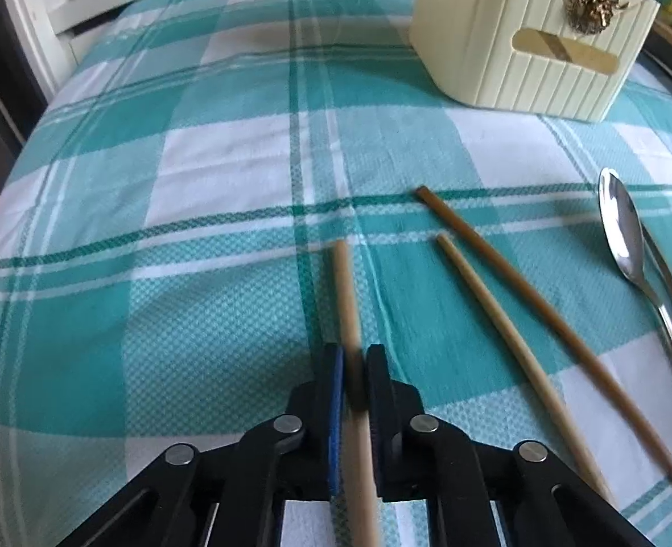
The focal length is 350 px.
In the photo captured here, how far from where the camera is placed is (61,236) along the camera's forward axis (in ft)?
0.510

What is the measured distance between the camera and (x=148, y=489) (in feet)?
0.185

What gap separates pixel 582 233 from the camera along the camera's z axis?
0.510ft

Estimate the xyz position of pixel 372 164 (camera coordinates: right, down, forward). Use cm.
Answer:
(1.9, -5.6, 17.5)

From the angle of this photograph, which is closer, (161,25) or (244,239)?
(244,239)

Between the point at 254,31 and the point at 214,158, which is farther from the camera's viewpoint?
the point at 254,31

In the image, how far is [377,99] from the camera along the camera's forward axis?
0.205 metres

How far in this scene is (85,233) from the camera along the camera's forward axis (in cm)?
15.6

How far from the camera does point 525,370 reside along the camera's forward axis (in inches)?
4.77

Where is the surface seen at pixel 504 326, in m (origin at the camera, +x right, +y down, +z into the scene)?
(0.068, 0.022, 0.129)

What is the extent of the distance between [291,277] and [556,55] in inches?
8.42

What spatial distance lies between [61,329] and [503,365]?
0.198 m

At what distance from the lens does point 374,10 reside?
0.295 meters

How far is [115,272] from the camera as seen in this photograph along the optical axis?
144mm

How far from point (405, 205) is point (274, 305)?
0.250 ft

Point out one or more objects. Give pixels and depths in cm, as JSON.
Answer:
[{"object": "large spoon", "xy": [622, 231], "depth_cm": 14.1}, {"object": "pale wooden chopstick", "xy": [346, 288], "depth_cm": 13.9}, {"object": "box", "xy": [531, 43], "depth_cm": 15.7}]

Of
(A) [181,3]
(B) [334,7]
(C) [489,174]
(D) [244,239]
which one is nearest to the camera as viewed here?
(D) [244,239]

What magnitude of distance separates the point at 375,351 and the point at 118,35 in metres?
0.486
